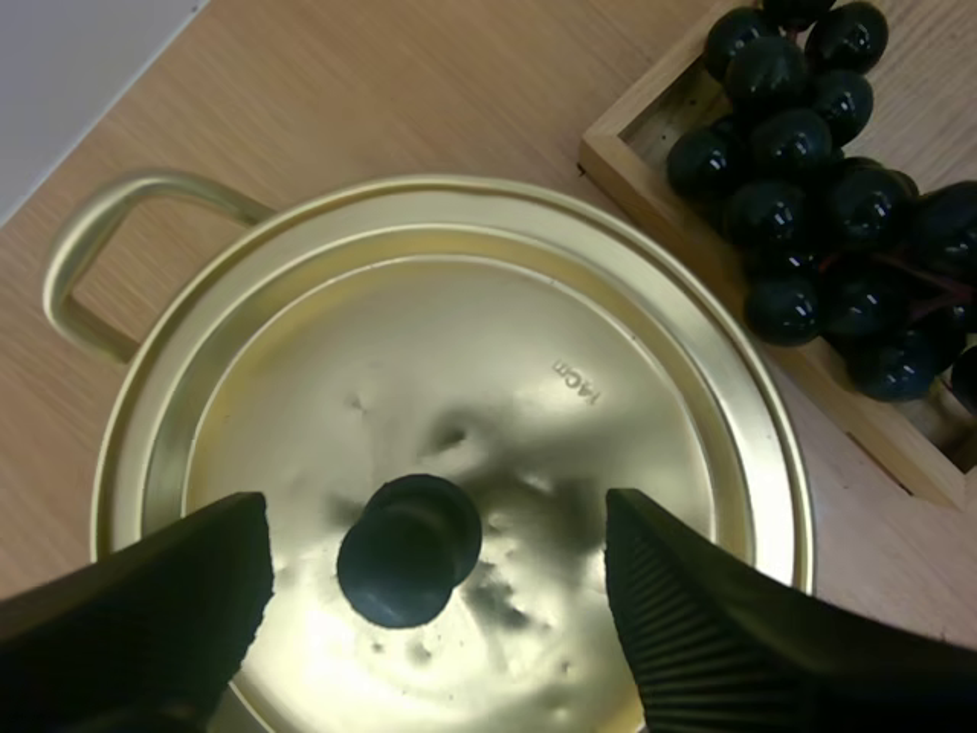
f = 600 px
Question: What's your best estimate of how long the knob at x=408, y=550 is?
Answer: The length of the knob at x=408, y=550 is about 34 millimetres.

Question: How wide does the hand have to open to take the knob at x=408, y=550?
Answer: The true width of the knob at x=408, y=550 is 24 millimetres.

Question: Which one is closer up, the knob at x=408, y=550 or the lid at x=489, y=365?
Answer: From the camera's viewpoint, the closer of the knob at x=408, y=550 and the lid at x=489, y=365 is the knob.

